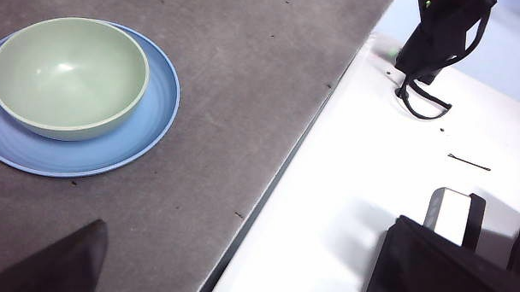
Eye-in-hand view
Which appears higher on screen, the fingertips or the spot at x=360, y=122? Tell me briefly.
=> In the photo, the spot at x=360, y=122 appears higher than the fingertips.
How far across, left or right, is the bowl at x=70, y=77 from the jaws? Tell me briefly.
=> My estimate is 202 mm to the left.
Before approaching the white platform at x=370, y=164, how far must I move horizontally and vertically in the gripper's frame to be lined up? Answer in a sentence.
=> Move the gripper 136 mm to the right and 119 mm down.
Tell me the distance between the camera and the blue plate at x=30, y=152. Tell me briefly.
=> That's 371 mm.
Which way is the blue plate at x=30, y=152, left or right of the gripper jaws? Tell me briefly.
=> The answer is left.
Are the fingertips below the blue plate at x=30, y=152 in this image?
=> Yes.
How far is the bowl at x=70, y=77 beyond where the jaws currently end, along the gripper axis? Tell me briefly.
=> About 320 mm, forward only.
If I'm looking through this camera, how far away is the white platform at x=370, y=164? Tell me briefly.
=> Maybe 452 mm.
